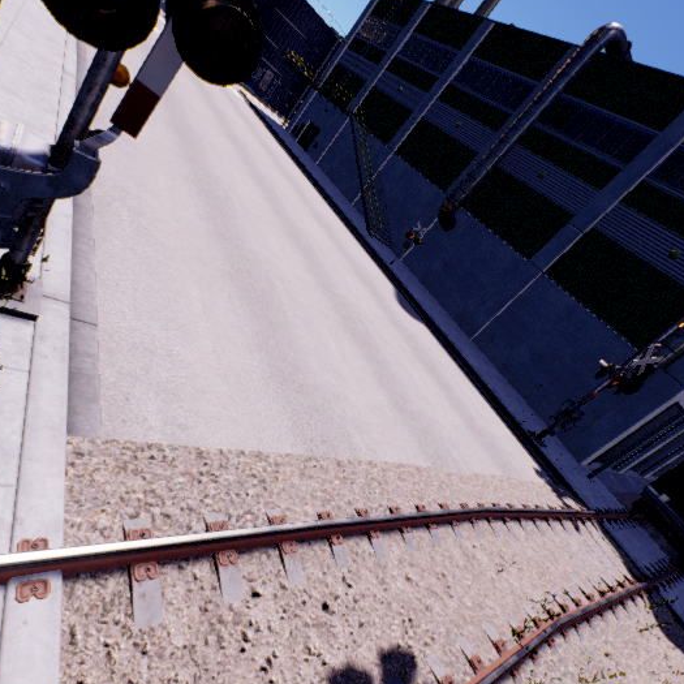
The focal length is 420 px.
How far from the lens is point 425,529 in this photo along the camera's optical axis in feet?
22.5

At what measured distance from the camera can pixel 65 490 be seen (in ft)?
11.5

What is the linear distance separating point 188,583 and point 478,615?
4.60 metres

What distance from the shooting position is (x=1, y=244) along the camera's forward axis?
382 cm

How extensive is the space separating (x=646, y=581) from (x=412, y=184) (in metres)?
25.3

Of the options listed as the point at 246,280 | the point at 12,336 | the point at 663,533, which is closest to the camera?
the point at 12,336

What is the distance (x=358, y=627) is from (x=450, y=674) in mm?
1412

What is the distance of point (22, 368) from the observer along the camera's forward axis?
4.01 metres

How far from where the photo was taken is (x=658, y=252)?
60.2ft

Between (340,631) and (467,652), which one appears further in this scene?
(467,652)

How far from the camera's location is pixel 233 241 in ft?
36.1

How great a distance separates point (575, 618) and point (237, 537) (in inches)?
276

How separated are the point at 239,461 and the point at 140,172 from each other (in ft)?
27.6

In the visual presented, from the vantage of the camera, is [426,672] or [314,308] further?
[314,308]

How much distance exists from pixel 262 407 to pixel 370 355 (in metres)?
5.47

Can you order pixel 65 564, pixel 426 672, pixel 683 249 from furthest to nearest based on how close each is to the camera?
1. pixel 683 249
2. pixel 426 672
3. pixel 65 564

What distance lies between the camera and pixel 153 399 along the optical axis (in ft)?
17.0

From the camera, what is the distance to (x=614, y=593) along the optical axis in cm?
995

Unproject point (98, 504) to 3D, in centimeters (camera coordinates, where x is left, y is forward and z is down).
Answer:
(213, 359, 142)

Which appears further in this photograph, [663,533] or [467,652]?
[663,533]

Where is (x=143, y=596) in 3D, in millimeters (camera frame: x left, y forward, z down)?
(1583, 3293, 2024)

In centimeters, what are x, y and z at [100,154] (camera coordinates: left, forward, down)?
(554, 947, -431)

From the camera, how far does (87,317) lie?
5.36 meters
